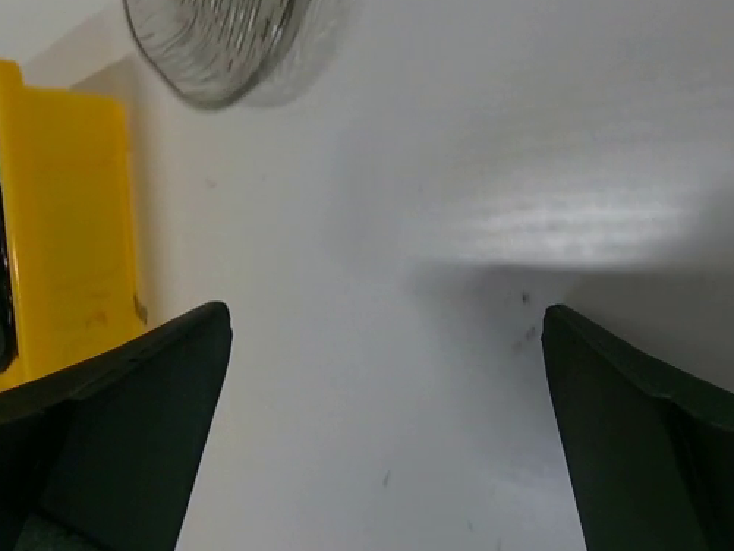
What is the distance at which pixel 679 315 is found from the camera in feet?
0.412

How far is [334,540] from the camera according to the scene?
0.751ft

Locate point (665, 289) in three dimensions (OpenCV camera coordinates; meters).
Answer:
(0.068, 0.003, 0.127)

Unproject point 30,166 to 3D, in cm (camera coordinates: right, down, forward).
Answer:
(-16.5, -5.4, 28.9)

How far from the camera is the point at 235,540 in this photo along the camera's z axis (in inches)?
11.29

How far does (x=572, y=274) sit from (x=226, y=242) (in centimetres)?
16.7

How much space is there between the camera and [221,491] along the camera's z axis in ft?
0.957

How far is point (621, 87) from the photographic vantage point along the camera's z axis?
128 millimetres

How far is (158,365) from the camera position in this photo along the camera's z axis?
0.111m

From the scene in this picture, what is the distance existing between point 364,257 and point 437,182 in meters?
0.041

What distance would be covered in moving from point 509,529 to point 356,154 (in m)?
0.127

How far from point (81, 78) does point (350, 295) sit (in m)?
0.276

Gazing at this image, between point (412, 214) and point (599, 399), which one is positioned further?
point (412, 214)

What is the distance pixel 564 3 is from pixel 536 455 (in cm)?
11.9

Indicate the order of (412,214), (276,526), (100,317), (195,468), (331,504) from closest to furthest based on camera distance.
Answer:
1. (195,468)
2. (412,214)
3. (331,504)
4. (276,526)
5. (100,317)

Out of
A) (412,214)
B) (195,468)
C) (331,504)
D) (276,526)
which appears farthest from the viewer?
(276,526)

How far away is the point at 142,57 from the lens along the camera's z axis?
0.309 m

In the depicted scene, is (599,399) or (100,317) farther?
(100,317)

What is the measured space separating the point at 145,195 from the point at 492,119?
226 millimetres

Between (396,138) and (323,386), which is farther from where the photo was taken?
(323,386)

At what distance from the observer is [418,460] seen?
0.627 ft

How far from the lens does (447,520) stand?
185mm

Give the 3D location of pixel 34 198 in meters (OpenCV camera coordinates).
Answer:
(-0.164, -0.038, 0.293)
